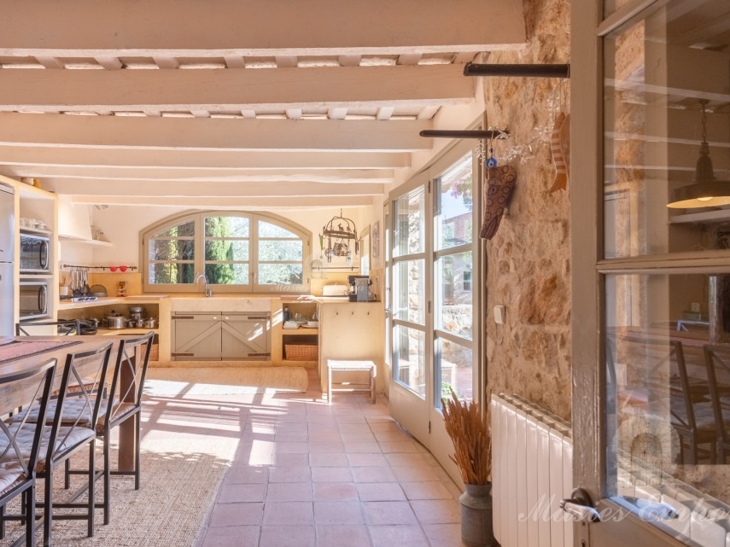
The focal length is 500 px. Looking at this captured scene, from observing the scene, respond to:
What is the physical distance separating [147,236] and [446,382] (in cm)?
582

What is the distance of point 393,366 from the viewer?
4.60 m

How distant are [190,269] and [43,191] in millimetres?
2844

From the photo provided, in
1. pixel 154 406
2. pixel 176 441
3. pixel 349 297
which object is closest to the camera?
pixel 176 441

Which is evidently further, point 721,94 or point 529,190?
point 529,190

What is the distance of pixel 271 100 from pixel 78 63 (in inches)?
43.0

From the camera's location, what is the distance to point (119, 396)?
113 inches

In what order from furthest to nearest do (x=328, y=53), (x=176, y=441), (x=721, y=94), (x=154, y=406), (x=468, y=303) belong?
(x=154, y=406)
(x=176, y=441)
(x=468, y=303)
(x=328, y=53)
(x=721, y=94)

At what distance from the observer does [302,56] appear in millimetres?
2681

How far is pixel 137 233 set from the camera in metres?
7.46

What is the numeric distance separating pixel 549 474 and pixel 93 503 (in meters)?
2.05

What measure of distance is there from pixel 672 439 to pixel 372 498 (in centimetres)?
222

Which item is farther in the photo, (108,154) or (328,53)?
(108,154)

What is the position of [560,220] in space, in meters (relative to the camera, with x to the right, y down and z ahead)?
(0.73, -0.20, 1.95)

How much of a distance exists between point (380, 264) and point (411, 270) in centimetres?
136

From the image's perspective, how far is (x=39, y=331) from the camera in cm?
483

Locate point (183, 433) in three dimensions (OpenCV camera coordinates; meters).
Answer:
(-1.50, 1.31, 3.94)

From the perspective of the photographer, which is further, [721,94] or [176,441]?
[176,441]

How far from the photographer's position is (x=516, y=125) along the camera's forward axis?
2.38 metres

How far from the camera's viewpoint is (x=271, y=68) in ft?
8.85

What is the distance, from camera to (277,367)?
6.96 metres

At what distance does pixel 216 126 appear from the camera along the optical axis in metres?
3.48

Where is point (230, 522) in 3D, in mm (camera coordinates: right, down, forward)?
(-693, 1274, 2475)
